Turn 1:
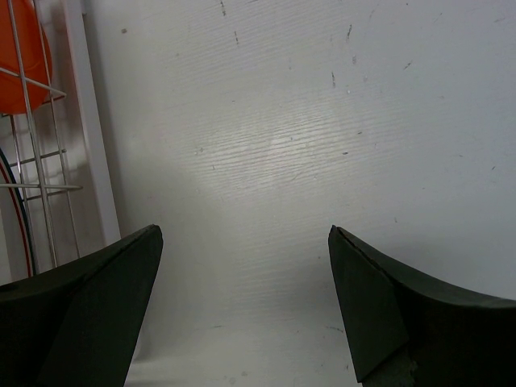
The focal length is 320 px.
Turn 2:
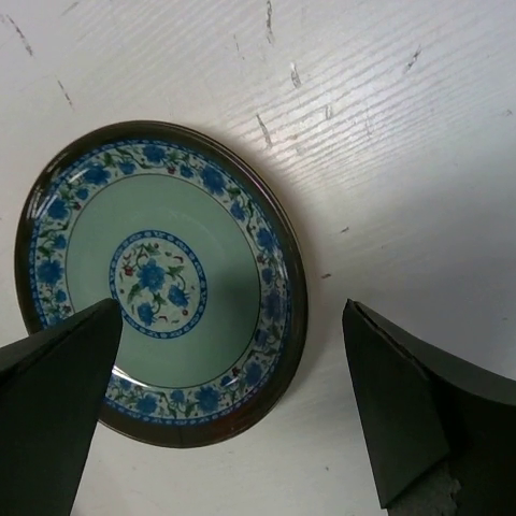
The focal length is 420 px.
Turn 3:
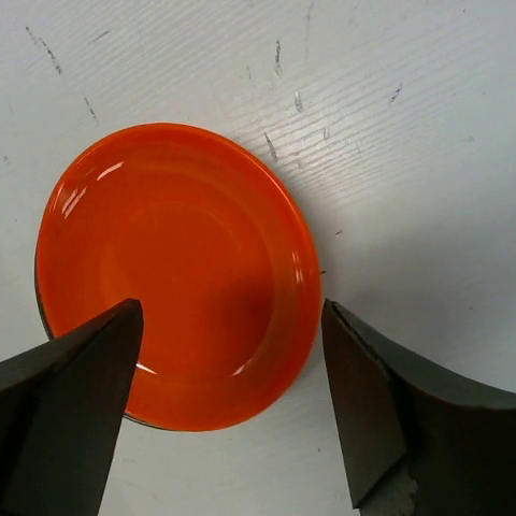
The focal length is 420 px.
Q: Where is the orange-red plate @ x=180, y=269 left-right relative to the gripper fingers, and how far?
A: Left 0.030 m.
